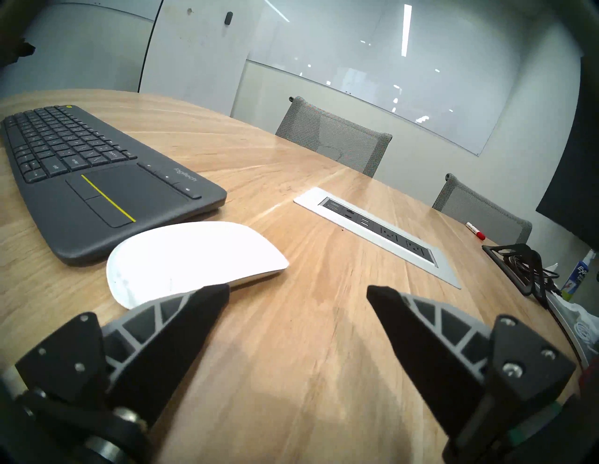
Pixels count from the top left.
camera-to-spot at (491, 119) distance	189cm.
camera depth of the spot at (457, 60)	184cm.
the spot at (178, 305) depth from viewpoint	8cm.
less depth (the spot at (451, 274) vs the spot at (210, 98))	The spot at (451, 274).
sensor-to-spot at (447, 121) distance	206cm.
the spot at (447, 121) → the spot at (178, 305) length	274cm.
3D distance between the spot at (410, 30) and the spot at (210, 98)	218cm.
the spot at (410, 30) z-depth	191cm.
